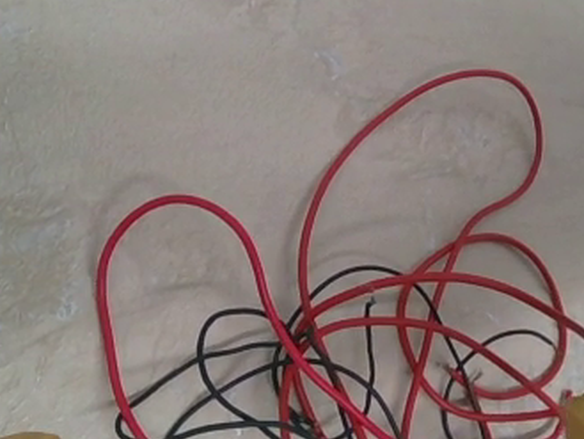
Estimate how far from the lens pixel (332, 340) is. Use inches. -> Somewhere near 10.4 inches.
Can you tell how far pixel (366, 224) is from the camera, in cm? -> About 28.3 centimetres from the camera.
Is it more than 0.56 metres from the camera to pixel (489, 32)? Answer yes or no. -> no
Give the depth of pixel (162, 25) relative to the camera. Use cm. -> Around 26.1 centimetres.
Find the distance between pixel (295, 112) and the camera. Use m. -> I'd estimate 0.279 metres.
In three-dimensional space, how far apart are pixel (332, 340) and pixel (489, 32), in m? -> I get 0.178 metres.
